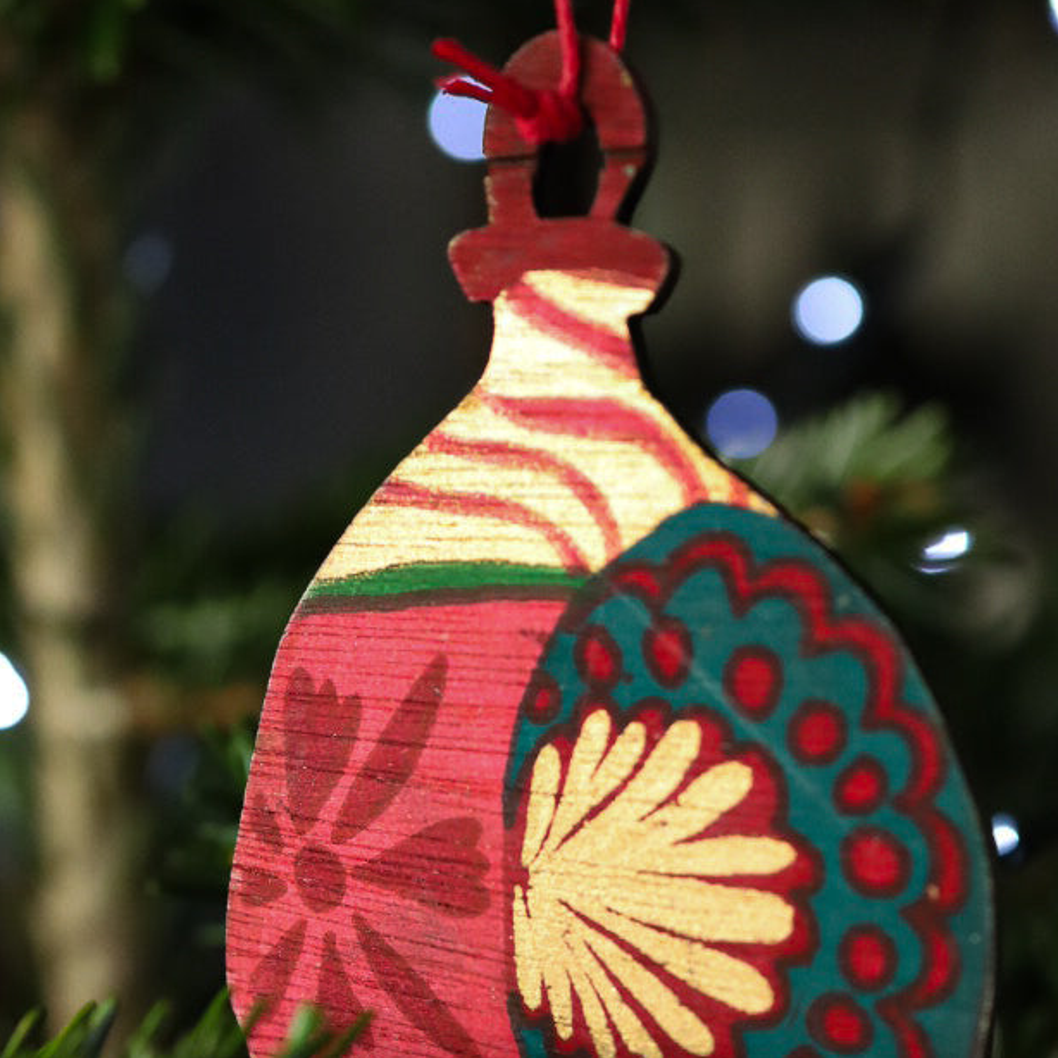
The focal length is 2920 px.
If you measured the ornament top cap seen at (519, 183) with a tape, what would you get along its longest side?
about 1.5 cm
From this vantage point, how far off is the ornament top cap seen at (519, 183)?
about 19.8 cm
